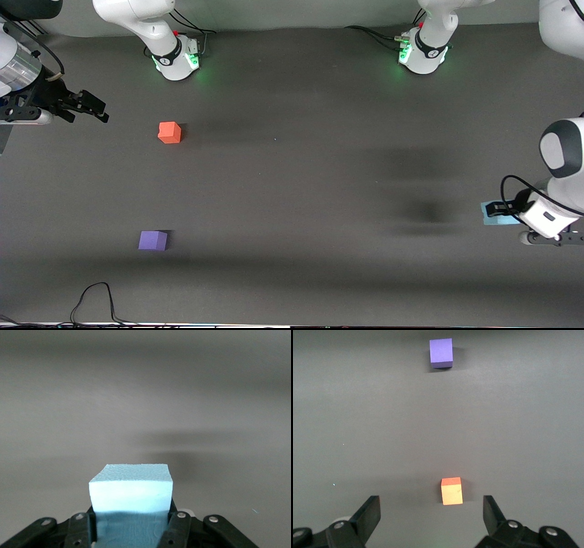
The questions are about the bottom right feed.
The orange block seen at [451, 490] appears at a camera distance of 532 mm.
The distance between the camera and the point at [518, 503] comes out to 587 mm.
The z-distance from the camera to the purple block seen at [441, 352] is 481 mm.
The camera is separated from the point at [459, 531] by 614 mm.
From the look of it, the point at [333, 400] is 575 mm from the camera.
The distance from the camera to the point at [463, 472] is 583 mm.
